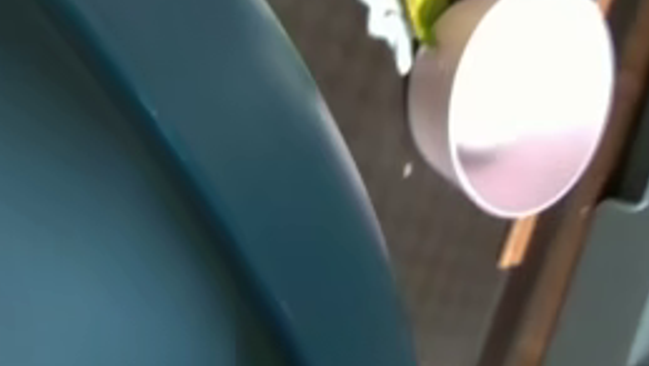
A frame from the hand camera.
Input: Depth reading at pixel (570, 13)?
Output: around 40.4cm
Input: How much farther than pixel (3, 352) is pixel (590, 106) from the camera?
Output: around 29.4cm
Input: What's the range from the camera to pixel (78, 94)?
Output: around 10.9cm
